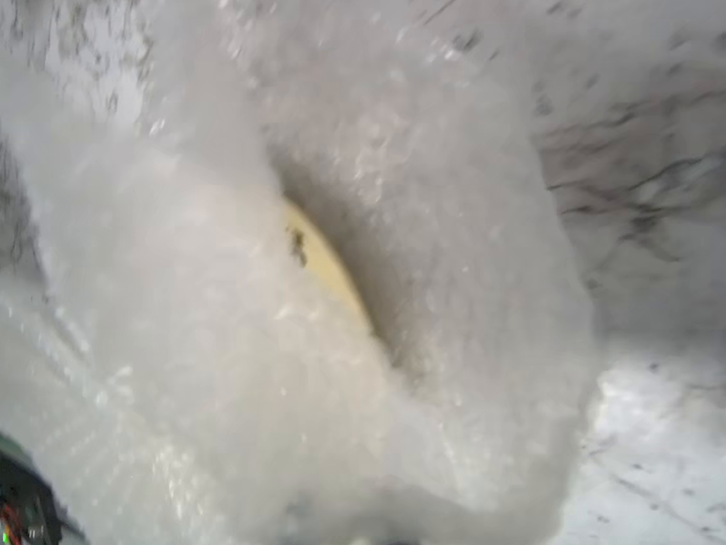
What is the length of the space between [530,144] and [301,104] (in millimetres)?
79

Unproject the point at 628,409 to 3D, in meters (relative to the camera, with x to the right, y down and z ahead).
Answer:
(0.076, 0.037, 0.128)

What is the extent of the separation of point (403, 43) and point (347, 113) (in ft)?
0.089

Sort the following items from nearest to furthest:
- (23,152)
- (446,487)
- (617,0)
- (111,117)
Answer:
(617,0)
(446,487)
(111,117)
(23,152)

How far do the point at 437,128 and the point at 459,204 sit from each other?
2.3cm

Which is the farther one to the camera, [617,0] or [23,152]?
[23,152]

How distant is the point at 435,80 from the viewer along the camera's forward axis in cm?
13.2

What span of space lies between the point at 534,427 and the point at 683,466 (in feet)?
0.127

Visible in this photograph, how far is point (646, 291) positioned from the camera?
0.393 ft

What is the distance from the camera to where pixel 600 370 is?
12.9 cm

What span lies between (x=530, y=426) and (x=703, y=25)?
0.359 feet

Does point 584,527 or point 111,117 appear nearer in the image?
point 584,527

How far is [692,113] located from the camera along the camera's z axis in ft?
0.352

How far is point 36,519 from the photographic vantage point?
35.3 cm

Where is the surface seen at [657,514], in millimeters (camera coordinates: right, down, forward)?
(86, 66, 131)

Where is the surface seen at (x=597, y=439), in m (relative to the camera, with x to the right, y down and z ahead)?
(0.071, 0.047, 0.134)

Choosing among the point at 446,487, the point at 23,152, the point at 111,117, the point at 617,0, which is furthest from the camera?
the point at 23,152

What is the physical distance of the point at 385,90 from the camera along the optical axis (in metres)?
0.140

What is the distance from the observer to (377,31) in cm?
13.7

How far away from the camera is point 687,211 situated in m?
0.112

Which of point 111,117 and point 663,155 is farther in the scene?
point 111,117

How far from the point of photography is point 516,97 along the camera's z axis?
0.123 meters

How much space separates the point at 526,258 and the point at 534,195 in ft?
0.057
